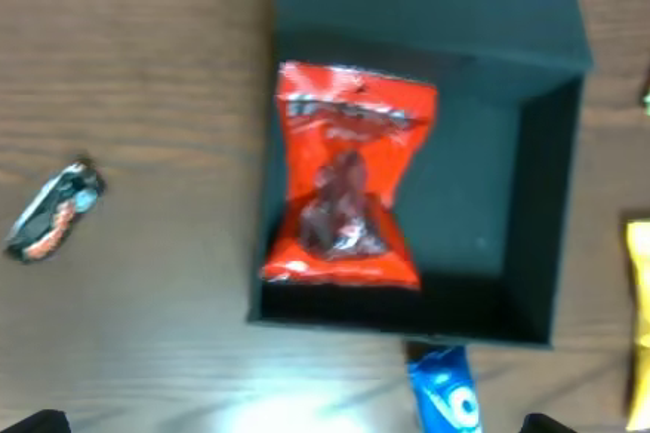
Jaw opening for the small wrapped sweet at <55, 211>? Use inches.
Around 1.4 inches, I'd say.

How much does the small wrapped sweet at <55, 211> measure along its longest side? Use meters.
Roughly 0.085 meters.

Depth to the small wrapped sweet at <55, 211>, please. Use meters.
Close to 0.339 meters.

